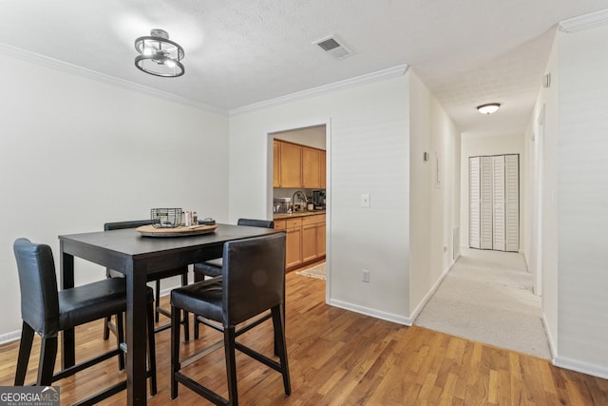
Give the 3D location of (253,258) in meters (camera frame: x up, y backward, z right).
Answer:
(-0.30, -1.62, -0.28)

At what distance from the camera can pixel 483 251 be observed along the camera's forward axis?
620cm

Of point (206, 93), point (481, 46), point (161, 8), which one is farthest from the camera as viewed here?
point (206, 93)

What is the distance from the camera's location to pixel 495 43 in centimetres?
231

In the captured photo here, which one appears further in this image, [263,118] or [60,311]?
[263,118]

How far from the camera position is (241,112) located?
161 inches

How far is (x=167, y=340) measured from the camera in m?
2.46

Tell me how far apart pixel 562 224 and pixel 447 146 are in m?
2.61

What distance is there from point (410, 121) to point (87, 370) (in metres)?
3.24

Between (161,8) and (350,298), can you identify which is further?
(350,298)

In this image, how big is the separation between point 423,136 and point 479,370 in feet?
7.14

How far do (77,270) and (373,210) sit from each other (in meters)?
2.95

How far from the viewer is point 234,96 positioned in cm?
358

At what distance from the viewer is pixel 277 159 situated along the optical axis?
4.70 m

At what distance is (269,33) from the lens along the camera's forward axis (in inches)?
86.0

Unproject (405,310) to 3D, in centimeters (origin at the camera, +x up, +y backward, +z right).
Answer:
(-102, -281, 96)

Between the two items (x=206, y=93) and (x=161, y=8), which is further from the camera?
(x=206, y=93)

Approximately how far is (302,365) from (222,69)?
2652 millimetres

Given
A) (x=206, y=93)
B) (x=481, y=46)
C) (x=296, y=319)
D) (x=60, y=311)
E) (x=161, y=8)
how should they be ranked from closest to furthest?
(x=60, y=311) < (x=161, y=8) < (x=481, y=46) < (x=296, y=319) < (x=206, y=93)

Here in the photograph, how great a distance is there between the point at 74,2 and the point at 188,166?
2.09 meters

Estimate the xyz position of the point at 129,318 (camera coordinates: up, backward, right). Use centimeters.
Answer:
(-56, -144, -85)

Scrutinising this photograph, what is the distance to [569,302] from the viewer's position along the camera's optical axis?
205 cm

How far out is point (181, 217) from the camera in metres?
2.32
